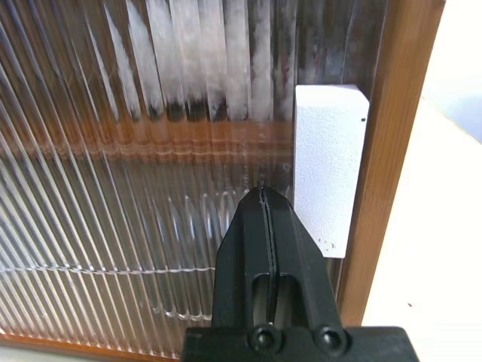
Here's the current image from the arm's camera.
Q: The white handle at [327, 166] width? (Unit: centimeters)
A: 1.8 centimeters
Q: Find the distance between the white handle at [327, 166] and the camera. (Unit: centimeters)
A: 8.6 centimeters
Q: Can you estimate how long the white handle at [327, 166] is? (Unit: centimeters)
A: 5.7 centimeters
